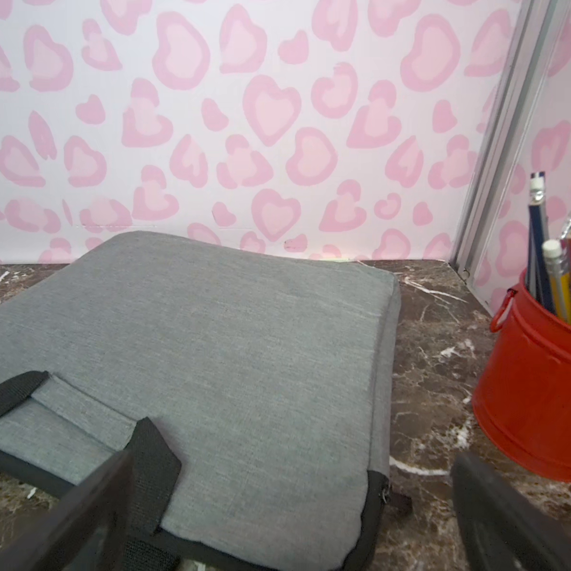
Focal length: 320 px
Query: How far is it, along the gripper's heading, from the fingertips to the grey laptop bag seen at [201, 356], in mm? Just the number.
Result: 165
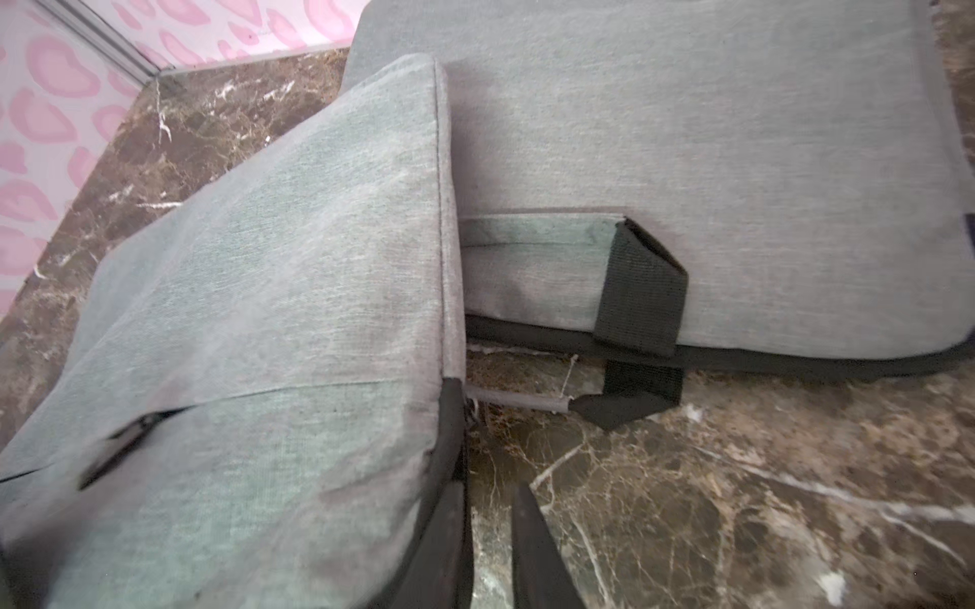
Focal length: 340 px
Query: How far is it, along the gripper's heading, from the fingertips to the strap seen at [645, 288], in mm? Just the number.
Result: 91
